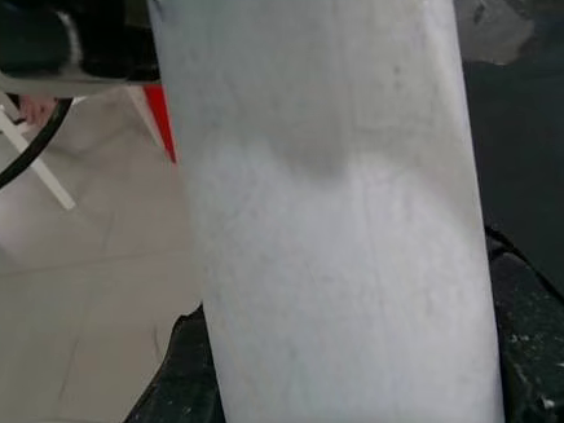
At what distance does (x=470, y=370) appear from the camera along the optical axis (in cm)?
5.9

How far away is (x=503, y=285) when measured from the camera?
7.1cm

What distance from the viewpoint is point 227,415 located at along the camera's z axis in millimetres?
63

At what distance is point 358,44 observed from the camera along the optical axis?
0.181 feet

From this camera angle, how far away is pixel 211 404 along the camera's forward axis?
0.206 feet

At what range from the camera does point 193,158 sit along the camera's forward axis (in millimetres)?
61

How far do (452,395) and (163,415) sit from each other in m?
0.034

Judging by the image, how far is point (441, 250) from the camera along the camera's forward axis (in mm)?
57

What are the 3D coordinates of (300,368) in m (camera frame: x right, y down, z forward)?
(0.002, 0.017, 0.057)

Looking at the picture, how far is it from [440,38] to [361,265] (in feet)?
0.089

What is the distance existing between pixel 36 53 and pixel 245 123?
35mm

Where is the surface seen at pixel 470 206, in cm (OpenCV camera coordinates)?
(2.2, -0.1, 6.0)

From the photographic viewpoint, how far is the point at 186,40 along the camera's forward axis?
5.9cm

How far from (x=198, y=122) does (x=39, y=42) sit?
2.9 cm

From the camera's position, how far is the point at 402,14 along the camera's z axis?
5.6cm

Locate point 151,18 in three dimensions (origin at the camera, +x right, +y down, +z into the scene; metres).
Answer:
(-0.016, -0.023, 0.064)

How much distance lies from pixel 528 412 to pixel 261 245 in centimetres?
3.6
